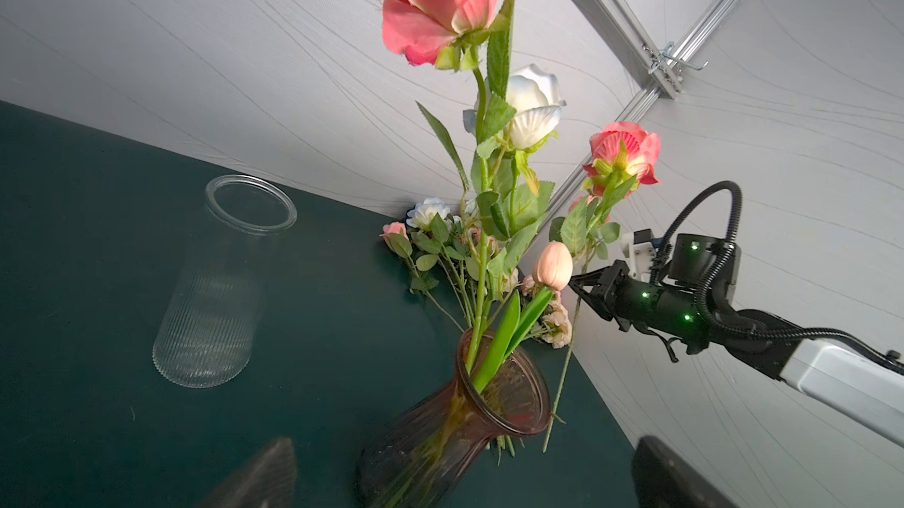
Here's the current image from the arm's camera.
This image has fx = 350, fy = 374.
### If a perception system reported the pink bud at (552, 271)'s side relative to the gripper in the camera view without error, which side would it report, left or right?
Right.

### Turn the image upside down: which of the pink bud at (552, 271) or the brown vase at (413, 464) would now appear lower?
The pink bud.

### If the photo were rotated 90 degrees counterclockwise, would the pink bud at (552, 271) appear above or below the brown vase at (413, 464)?
Above.

